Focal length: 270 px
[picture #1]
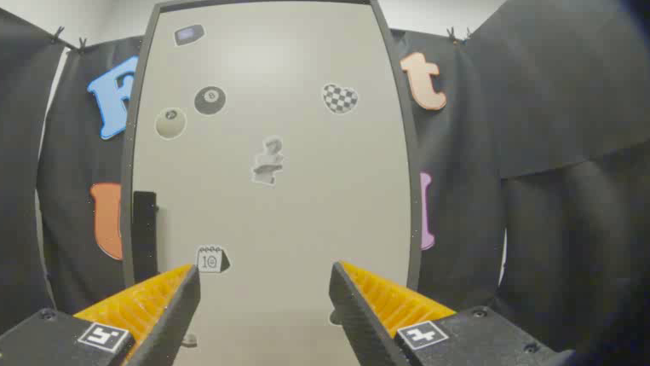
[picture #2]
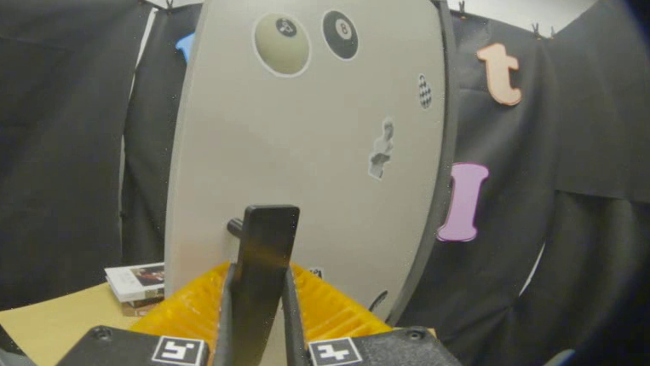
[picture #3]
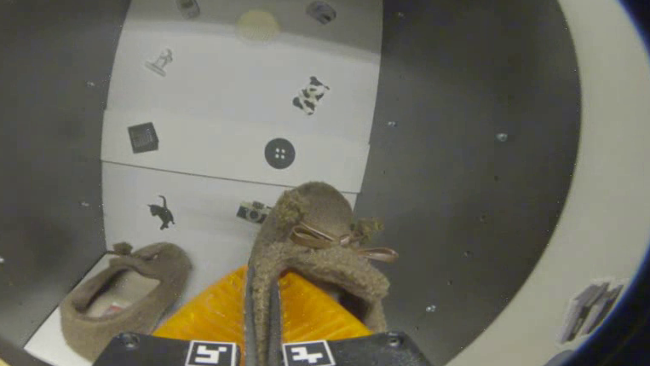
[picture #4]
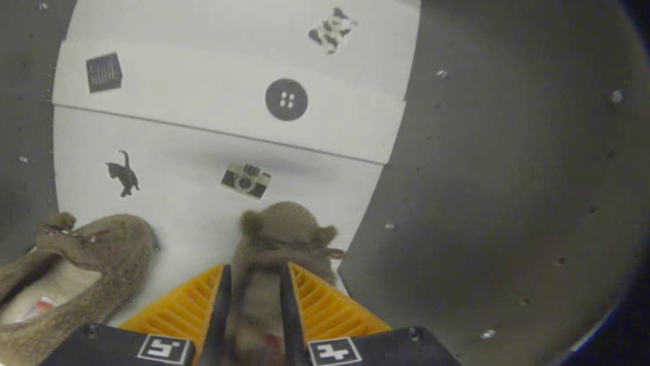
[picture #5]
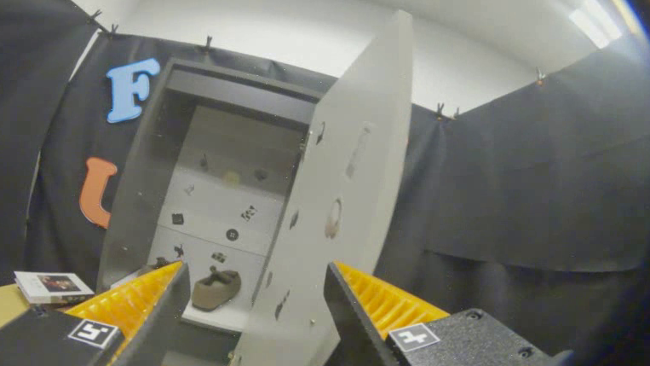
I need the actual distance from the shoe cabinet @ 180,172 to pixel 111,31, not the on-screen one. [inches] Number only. 44.6
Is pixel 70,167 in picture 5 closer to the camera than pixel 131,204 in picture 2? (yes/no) yes
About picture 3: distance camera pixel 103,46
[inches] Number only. 7.5
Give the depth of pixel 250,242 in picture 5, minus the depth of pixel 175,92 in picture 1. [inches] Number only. 23.3
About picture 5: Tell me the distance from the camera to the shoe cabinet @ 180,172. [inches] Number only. 28.8
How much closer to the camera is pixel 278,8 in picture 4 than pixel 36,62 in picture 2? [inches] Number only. 12.2
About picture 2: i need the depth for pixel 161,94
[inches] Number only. 38.2
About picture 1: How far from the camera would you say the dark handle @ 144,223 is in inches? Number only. 6.6
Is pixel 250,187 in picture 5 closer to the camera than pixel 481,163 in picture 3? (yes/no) no
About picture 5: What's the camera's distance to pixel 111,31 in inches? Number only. 35.4
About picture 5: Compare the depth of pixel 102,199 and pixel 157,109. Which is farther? pixel 102,199
